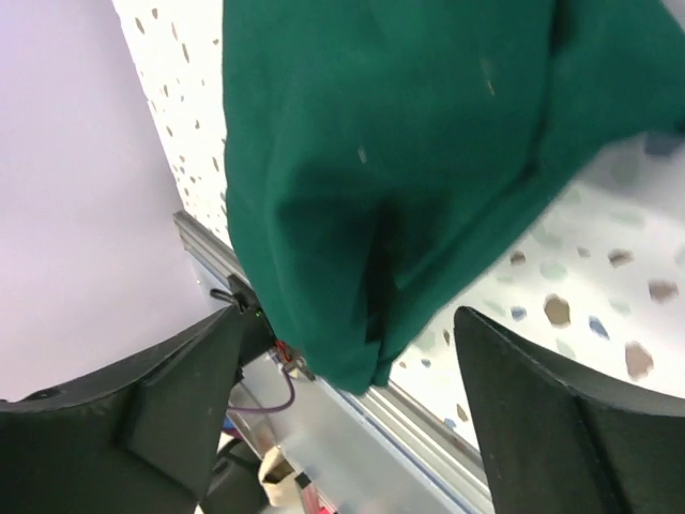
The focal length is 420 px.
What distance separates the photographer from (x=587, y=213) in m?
0.18

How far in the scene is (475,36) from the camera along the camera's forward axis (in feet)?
0.36

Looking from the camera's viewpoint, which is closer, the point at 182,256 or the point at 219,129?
the point at 219,129

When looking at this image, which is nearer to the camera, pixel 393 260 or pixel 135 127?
pixel 393 260

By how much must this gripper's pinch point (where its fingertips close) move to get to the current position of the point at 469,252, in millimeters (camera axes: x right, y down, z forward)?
(54, -23, 38)

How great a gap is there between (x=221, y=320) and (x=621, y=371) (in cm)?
19.3

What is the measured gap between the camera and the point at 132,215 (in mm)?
676

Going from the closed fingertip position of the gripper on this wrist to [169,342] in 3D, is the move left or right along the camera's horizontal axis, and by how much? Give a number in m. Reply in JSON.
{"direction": "left", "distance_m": 0.044}

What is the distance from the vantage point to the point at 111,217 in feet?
2.15

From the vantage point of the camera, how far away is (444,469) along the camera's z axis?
398 mm

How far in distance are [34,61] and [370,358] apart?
565 millimetres

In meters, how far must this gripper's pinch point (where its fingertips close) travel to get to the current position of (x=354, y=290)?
0.06

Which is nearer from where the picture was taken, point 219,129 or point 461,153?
point 461,153

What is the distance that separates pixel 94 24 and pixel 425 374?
0.59 meters

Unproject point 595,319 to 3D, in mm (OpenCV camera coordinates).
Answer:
(119, 27, 204)

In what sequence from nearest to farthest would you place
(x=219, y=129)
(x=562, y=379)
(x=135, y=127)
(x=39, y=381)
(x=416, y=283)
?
1. (x=562, y=379)
2. (x=416, y=283)
3. (x=219, y=129)
4. (x=135, y=127)
5. (x=39, y=381)

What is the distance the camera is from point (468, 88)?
4.55 inches

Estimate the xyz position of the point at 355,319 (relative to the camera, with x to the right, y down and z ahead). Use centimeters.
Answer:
(0.3, 3.0, 22.4)

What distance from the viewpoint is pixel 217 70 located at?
376 millimetres

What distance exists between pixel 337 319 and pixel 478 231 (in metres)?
0.08

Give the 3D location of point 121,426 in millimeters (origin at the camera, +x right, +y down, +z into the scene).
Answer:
(-40, 28, 72)

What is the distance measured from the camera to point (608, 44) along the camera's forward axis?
104 mm

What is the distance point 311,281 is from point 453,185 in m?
0.07

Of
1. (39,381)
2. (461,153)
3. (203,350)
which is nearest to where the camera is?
(203,350)

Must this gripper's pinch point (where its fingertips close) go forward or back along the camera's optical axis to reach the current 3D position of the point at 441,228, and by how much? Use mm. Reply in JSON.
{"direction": "forward", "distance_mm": 36}

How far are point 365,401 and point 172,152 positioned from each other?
423mm

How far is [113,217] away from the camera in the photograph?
2.161ft
